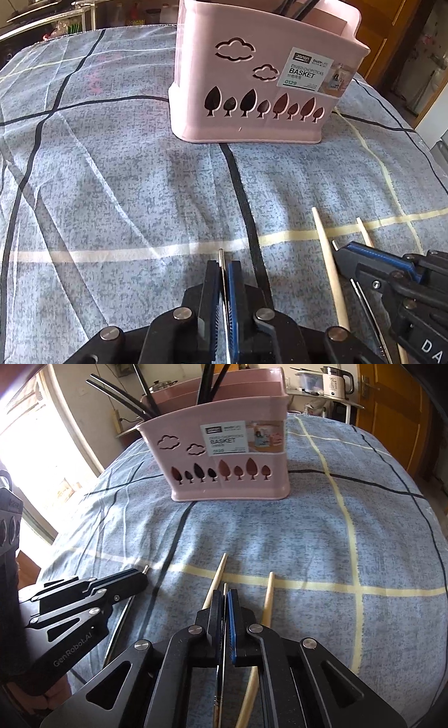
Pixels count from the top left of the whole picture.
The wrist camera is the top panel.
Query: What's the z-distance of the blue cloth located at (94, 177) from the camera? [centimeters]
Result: Approximately 14 cm.
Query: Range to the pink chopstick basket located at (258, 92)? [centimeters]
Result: Approximately 17 cm.
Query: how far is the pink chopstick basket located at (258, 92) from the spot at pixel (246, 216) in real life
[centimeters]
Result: Approximately 9 cm.
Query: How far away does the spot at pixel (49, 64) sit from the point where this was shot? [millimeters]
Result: Approximately 250 mm.
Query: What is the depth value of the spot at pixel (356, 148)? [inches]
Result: Approximately 9 in.
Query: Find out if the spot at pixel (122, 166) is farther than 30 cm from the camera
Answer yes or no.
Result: No.
